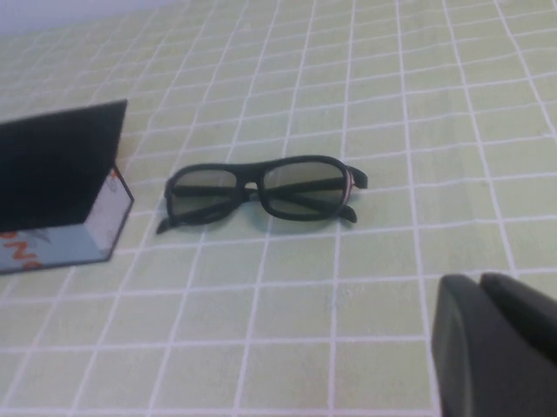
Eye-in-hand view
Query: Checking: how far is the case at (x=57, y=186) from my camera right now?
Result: 392 mm.
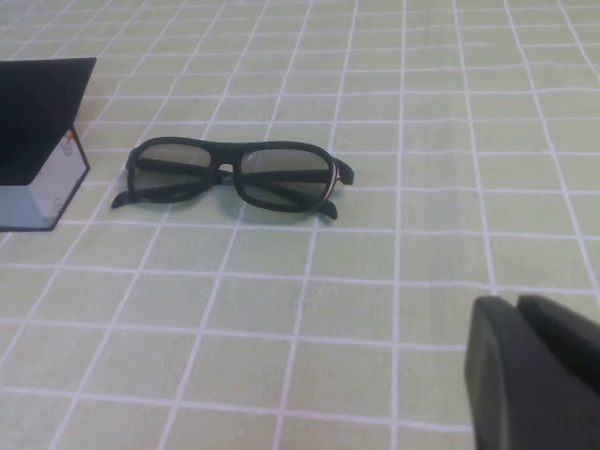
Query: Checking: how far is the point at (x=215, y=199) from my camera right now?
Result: 374 mm.
